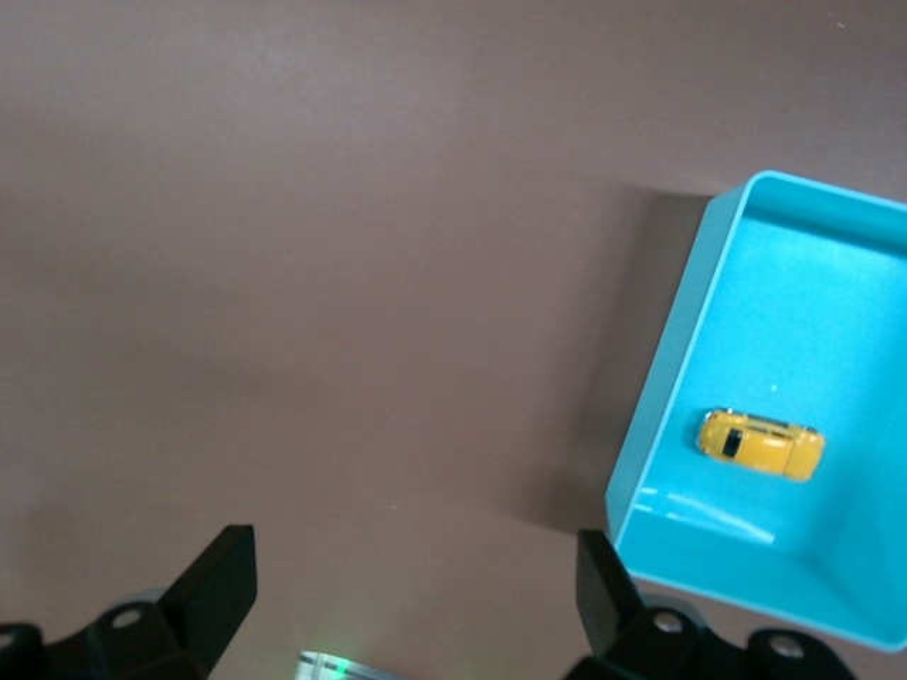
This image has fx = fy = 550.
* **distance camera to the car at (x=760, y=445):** 48 centimetres.
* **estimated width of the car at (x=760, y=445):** 5 centimetres.
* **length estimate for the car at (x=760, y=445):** 10 centimetres.
